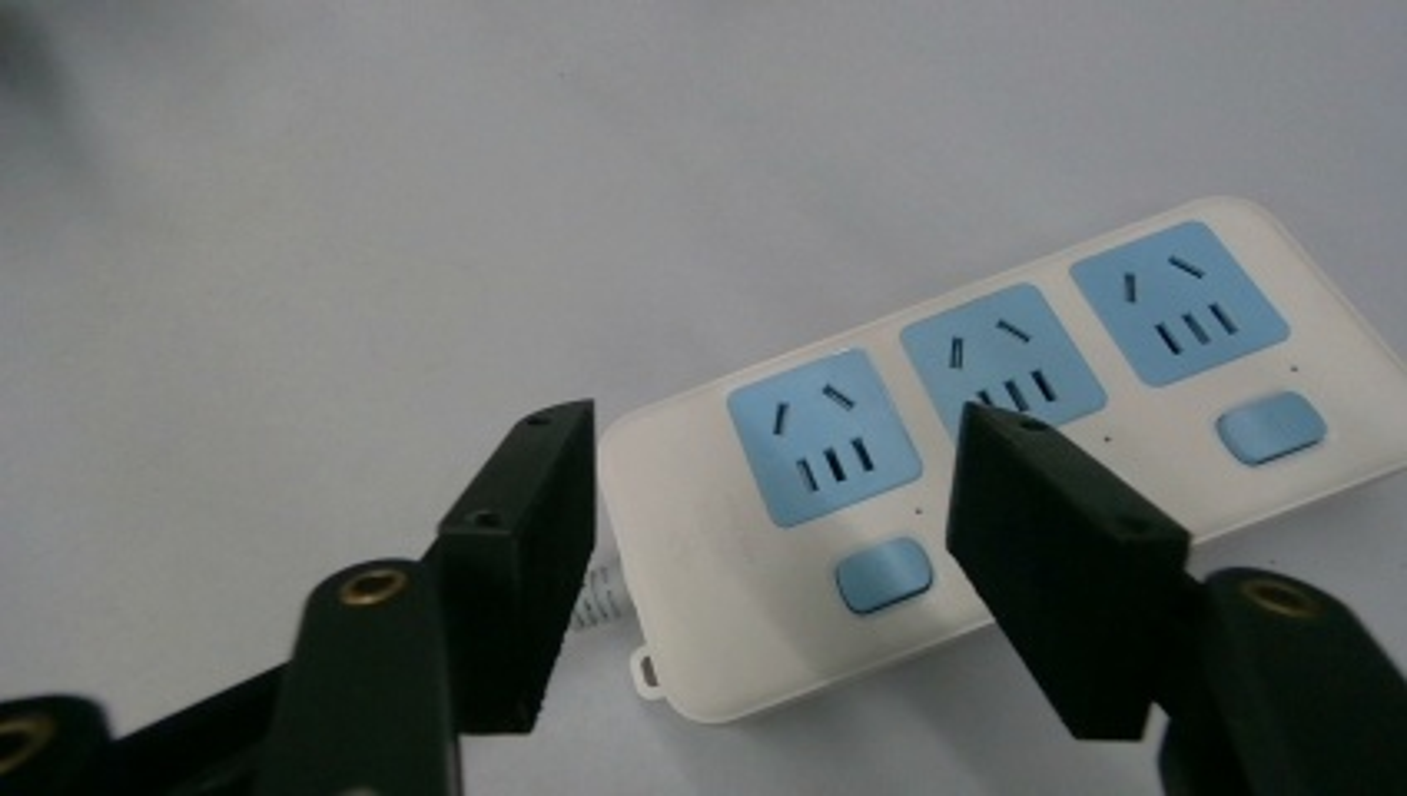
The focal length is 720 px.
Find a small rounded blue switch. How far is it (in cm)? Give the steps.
Location: (887, 582)
Endpoints: (839, 593), (925, 556)
Span in the image = √((925 - 839)² + (593 - 556)²) = 94 px
Actual span ≈ 1.9 cm
Distance from the camera = focal length × actual span / span in the image = 720 × 1.9 / 94 = 14.6 cm
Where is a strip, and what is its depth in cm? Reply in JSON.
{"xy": [698, 535], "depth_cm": 15.4}
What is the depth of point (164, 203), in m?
0.263
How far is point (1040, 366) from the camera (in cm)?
15.6
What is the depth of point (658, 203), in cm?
22.6
